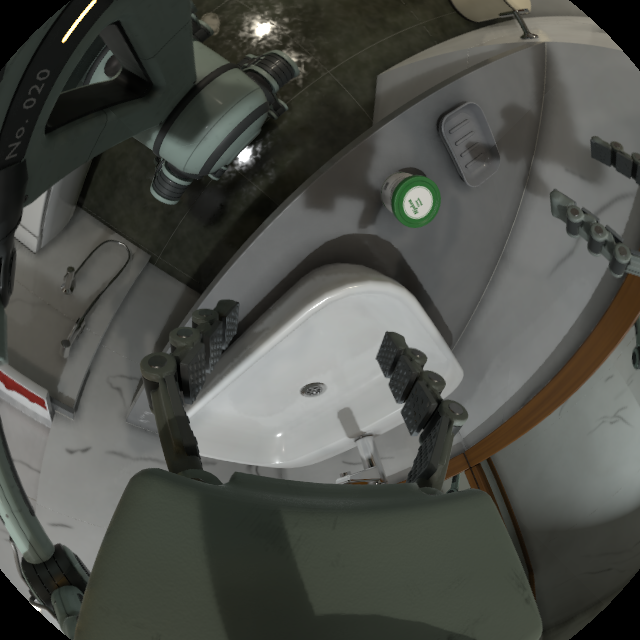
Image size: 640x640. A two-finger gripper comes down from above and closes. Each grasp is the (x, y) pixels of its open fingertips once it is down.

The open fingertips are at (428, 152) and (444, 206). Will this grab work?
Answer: No

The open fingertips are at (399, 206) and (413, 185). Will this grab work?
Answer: No

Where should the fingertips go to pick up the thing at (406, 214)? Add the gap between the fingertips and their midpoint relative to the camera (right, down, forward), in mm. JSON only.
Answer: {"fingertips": [[390, 223], [420, 167]], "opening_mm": 90, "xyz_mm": [114, -165, 282]}

